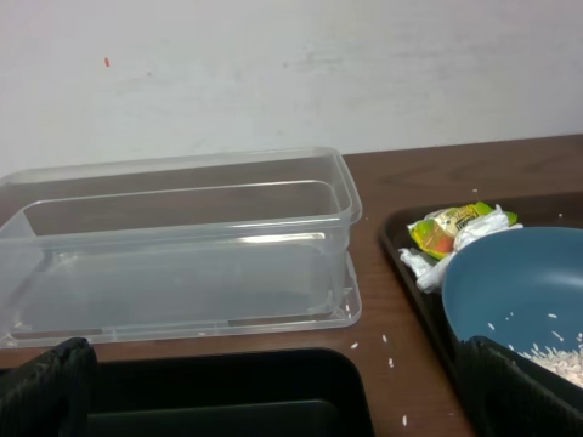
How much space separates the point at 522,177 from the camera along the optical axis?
522 millimetres

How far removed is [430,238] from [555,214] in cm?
17.5

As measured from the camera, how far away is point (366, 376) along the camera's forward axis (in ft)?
0.92

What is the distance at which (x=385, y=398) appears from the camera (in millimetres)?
264

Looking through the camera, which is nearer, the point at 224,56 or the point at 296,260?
the point at 296,260

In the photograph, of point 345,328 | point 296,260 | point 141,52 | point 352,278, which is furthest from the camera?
point 141,52

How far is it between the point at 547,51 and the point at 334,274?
51.1 cm

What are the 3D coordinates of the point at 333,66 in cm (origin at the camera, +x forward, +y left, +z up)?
(55.4, -5.8, 21.3)

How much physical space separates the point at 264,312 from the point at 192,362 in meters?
0.09

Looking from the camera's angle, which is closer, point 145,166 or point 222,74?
point 145,166

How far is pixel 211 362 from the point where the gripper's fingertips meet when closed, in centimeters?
17.6

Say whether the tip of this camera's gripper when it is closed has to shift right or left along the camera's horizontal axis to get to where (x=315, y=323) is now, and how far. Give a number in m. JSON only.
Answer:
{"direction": "right", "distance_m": 0.024}

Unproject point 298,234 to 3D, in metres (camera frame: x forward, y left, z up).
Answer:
(0.276, -0.004, -0.011)

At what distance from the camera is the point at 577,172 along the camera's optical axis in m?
0.53

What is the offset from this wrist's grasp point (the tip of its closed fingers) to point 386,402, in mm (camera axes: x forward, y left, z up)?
(167, -68, -88)

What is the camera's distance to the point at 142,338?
12.40 inches

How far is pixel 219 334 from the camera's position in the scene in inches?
12.42

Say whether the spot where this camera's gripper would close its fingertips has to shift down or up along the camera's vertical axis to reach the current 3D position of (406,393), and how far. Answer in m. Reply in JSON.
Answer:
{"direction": "down", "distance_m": 0.084}

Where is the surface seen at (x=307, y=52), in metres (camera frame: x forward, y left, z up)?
(0.542, -0.022, 0.228)

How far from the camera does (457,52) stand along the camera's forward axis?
0.56 m

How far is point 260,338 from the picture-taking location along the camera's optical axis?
1.023 ft

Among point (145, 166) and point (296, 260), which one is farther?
point (145, 166)

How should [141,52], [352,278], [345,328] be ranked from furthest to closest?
[141,52] → [352,278] → [345,328]

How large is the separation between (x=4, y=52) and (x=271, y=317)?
0.51m

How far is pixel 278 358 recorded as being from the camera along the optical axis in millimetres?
256

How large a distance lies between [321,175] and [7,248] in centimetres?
25.5

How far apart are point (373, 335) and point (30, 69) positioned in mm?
550
